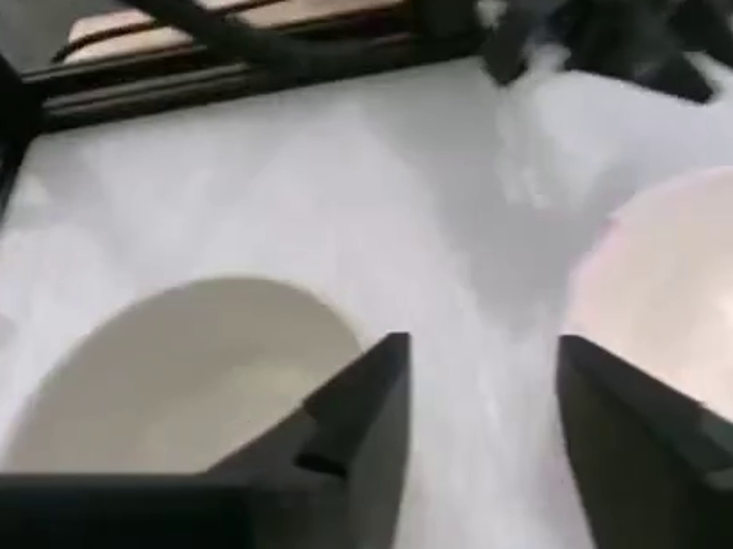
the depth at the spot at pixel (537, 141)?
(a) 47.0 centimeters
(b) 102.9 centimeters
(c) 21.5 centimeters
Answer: a
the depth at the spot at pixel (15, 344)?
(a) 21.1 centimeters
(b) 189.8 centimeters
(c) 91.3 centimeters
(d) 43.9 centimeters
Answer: d
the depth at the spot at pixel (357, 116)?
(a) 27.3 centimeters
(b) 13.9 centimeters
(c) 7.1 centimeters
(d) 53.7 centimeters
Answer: d
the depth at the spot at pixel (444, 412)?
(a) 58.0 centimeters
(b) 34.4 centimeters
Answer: b
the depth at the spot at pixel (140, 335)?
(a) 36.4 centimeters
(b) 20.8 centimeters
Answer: a
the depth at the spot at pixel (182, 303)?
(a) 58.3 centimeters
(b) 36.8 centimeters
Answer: b
